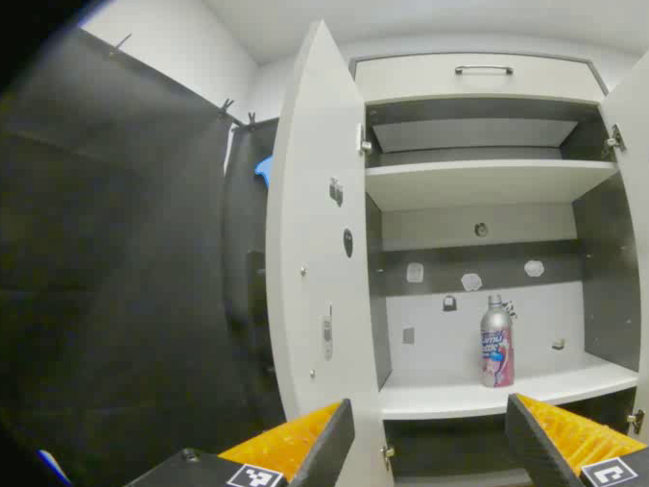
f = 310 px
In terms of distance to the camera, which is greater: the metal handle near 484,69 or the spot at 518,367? Given the metal handle near 484,69 and the spot at 518,367, the farther one from the lens is the spot at 518,367.
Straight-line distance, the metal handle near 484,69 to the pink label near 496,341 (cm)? The metal handle near 484,69 and the pink label near 496,341 sit about 56.7 centimetres from each other.
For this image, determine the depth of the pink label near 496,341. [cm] The range from the camera to the pink label near 496,341 is 43.7 centimetres.
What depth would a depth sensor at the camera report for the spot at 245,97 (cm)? The distance between the lens and the spot at 245,97 is 157.6 centimetres.
